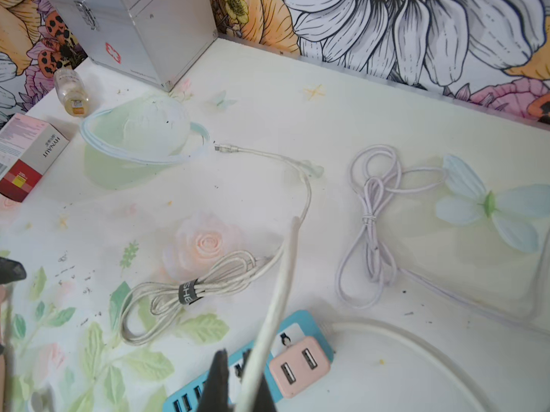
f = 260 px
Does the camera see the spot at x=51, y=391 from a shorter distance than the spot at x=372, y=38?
Yes
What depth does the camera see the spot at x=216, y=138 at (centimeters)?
39.8
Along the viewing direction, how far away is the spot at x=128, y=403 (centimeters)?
24.3
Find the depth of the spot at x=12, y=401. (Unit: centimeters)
24.7
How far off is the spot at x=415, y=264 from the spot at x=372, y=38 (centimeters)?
30.4
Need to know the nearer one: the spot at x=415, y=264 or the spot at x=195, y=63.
spot at x=415, y=264
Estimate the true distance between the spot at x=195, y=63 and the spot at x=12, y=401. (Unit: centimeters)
54.7
